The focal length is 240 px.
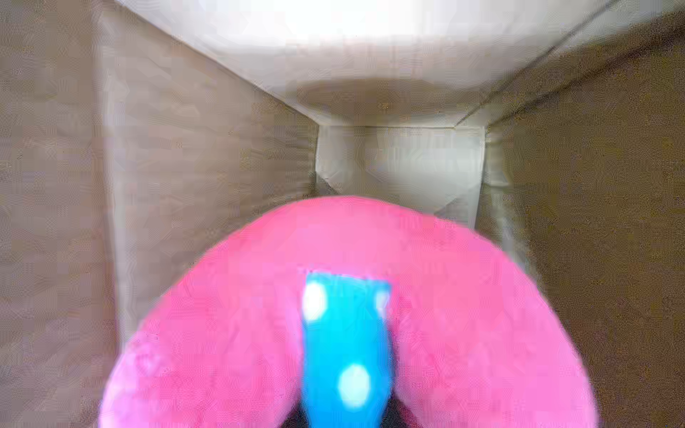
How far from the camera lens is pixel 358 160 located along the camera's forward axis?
20.4cm

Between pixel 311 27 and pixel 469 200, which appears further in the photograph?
pixel 469 200

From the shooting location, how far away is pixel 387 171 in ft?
0.656

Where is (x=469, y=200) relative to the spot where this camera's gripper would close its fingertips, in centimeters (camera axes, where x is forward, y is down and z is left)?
(9.6, -5.7, -10.2)

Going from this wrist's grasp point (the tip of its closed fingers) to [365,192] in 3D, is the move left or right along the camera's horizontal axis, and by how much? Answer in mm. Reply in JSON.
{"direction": "right", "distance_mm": 22}

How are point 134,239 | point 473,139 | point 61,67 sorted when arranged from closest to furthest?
1. point 61,67
2. point 134,239
3. point 473,139

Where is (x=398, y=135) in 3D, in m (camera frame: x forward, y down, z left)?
(0.194, -0.056, -0.046)

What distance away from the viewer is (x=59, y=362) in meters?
0.065

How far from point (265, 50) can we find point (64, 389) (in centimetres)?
10.7

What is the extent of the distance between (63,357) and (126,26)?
0.276ft

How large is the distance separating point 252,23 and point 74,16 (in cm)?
3.7

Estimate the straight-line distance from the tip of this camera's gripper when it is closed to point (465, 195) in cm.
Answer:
15.1

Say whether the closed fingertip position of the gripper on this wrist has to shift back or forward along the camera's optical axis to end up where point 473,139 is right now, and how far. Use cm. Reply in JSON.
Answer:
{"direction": "forward", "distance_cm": 8.8}

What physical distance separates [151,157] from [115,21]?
3.2cm

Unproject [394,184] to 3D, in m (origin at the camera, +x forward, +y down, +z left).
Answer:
(0.200, -0.020, -0.044)

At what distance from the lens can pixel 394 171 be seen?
199 millimetres

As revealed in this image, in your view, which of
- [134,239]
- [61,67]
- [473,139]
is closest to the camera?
[61,67]

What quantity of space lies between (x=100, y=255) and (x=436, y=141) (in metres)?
0.197

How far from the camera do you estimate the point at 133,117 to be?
0.066 metres

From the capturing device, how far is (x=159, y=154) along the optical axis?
74 millimetres

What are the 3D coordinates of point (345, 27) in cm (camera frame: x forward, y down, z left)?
(6.0, -4.3, -0.1)

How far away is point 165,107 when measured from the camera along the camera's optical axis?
72mm

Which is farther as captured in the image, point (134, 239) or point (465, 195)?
point (465, 195)

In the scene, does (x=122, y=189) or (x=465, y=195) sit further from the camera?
(x=465, y=195)

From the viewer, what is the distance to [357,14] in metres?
0.056

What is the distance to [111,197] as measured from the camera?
6.7cm

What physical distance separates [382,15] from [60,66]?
0.072 meters
